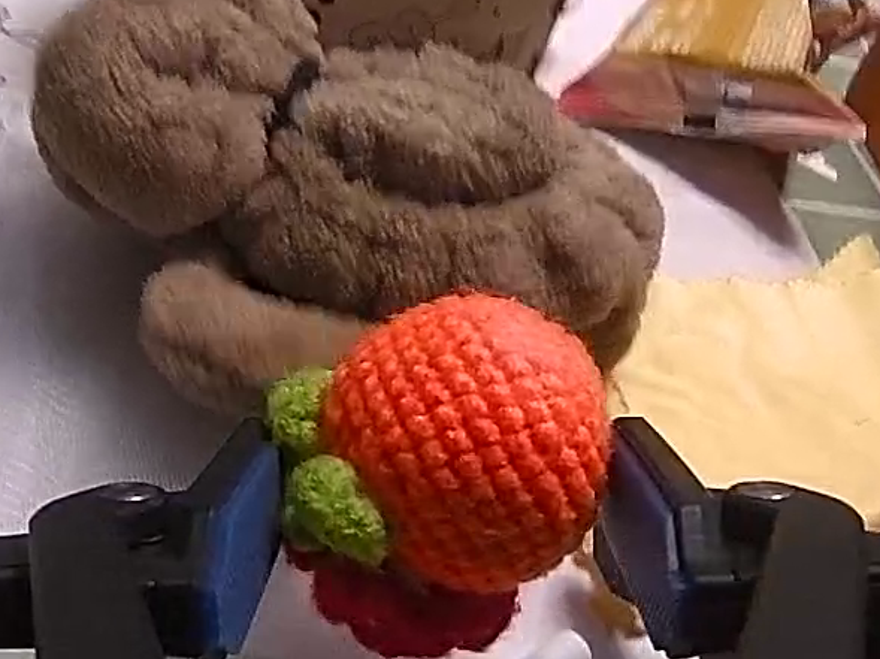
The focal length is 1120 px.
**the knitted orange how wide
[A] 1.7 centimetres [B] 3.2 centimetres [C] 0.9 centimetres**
B

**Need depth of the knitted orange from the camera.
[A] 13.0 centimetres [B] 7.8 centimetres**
A

